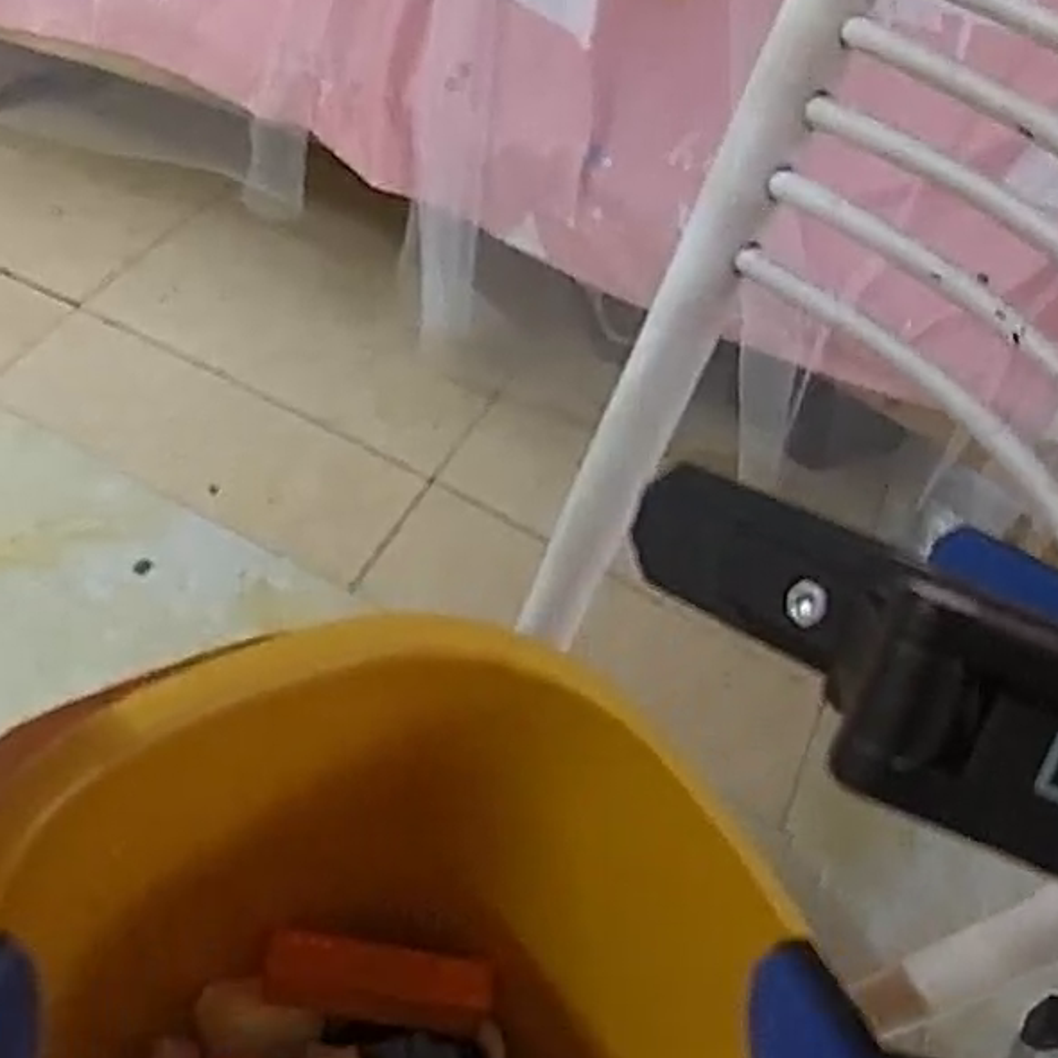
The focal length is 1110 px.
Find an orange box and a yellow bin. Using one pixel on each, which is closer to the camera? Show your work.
Orange box: at (309, 971), depth ≈ 43.9 cm
Yellow bin: at (440, 784), depth ≈ 37.9 cm
Comparison: 37.9 < 43.9
Closer: yellow bin
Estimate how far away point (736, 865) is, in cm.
30.6
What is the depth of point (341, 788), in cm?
37.2
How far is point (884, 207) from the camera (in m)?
0.964
